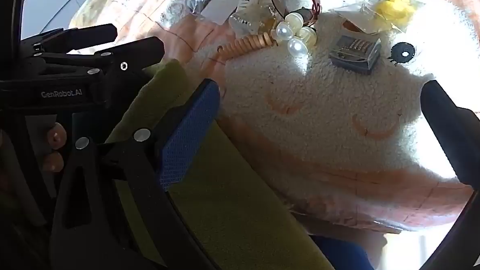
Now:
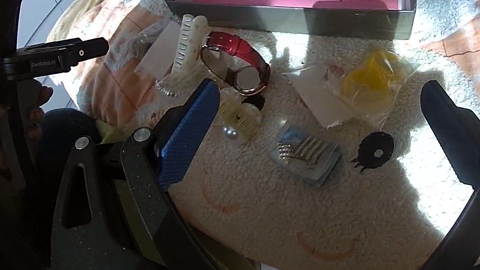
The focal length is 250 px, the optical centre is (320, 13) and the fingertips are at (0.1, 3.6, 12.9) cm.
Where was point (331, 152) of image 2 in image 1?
[375, 46]
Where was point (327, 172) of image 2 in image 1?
[374, 59]
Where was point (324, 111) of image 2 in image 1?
[364, 25]
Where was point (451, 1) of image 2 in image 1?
out of view
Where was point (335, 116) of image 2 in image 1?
[373, 28]
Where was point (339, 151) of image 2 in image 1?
[379, 47]
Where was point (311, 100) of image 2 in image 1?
[354, 20]
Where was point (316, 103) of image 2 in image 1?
[358, 21]
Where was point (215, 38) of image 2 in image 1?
out of view
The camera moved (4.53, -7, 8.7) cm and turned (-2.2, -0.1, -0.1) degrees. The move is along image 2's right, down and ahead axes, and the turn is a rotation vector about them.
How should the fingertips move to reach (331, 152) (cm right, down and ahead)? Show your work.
Same point in image 1: (375, 46)
Lens distortion: too large to triangulate
Depth ≈ 14.6 cm
Right of the camera ≈ 0.8 cm
Down from the camera ≈ 9.1 cm
From the fingertips = (right, down, depth) − fingertips = (0.8, 9.1, 14.6) − (0.1, 3.6, 12.9) = (0.7, 5.5, 1.7) cm
Between the fingers? no
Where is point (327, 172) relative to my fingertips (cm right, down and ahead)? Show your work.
Same point in image 1: (374, 59)
Lens distortion: too large to triangulate
Depth ≈ 13.9 cm
Right of the camera ≈ 0.5 cm
Down from the camera ≈ 10.4 cm
From the fingertips = (right, down, depth) − fingertips = (0.5, 10.4, 13.9) − (0.1, 3.6, 12.9) = (0.4, 6.8, 1.0) cm
Between the fingers? no
